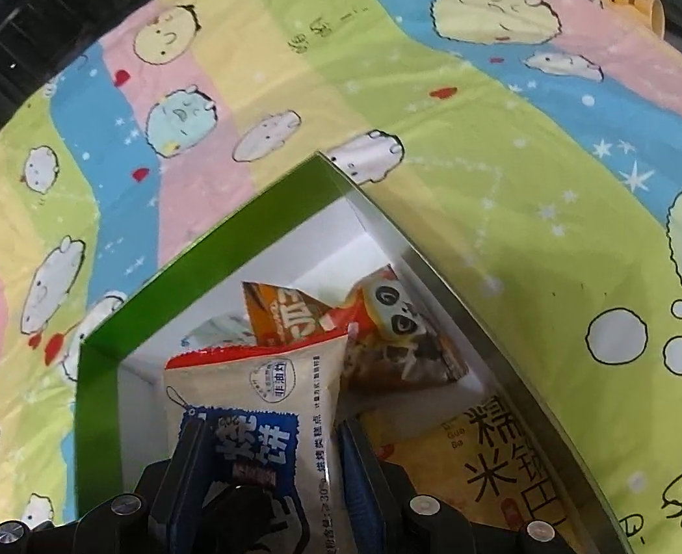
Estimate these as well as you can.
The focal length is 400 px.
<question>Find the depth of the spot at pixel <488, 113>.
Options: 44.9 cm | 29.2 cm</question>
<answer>29.2 cm</answer>
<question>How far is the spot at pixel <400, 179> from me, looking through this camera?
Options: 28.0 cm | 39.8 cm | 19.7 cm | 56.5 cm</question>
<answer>28.0 cm</answer>
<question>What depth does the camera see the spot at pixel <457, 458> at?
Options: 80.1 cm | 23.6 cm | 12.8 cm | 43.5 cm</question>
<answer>12.8 cm</answer>
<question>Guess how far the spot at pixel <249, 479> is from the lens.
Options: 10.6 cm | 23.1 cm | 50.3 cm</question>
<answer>10.6 cm</answer>
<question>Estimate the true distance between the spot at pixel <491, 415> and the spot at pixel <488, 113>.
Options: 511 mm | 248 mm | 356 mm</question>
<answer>248 mm</answer>
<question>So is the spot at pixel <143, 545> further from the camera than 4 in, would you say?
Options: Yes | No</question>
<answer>No</answer>
